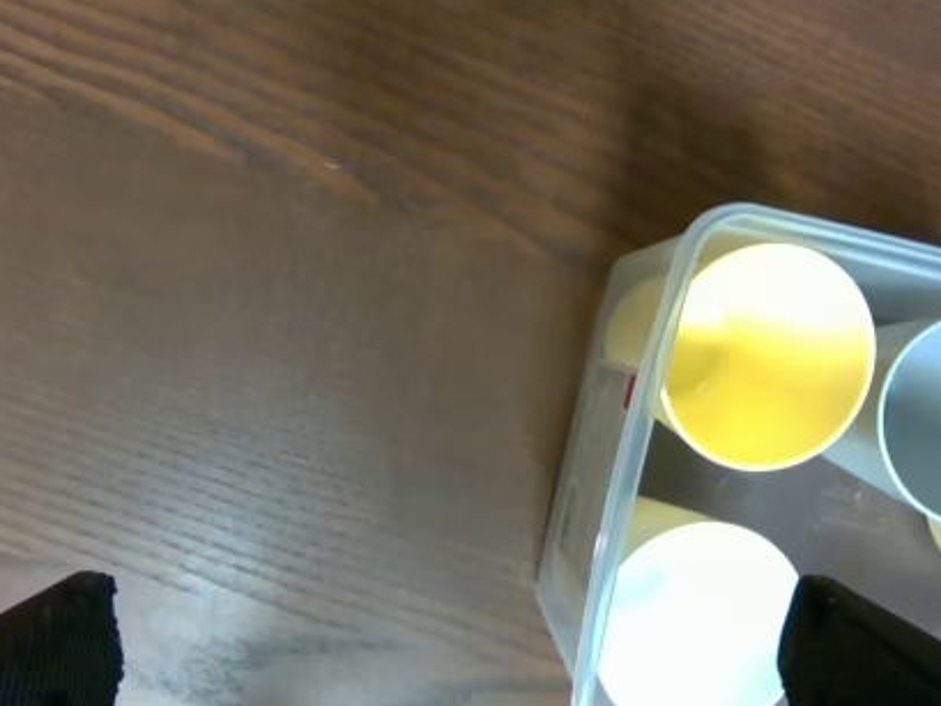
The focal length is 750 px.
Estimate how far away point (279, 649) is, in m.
0.324
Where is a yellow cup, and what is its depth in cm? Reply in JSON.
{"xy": [769, 371], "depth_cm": 29.4}
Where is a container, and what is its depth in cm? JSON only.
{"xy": [852, 536], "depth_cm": 35.4}
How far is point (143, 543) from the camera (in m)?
0.313
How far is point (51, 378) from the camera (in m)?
0.304
